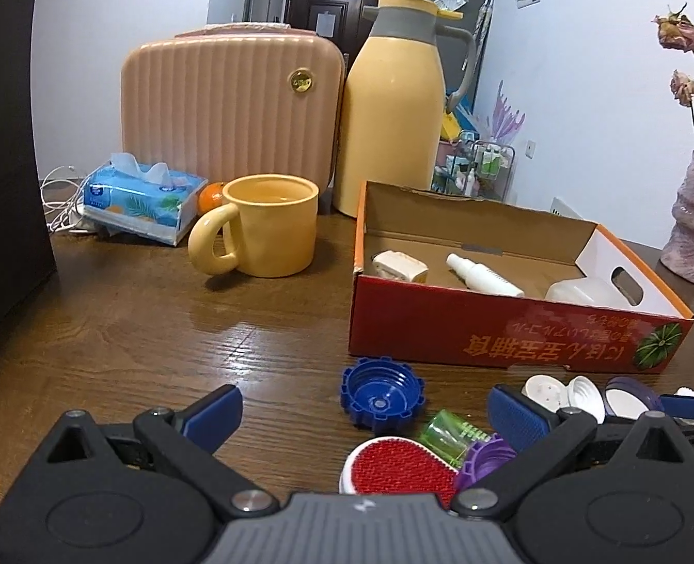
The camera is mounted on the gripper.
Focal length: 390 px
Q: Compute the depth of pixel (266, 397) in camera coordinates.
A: About 9.7 inches
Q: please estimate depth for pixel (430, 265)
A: About 16.8 inches
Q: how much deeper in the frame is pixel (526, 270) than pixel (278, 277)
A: About 2.8 inches
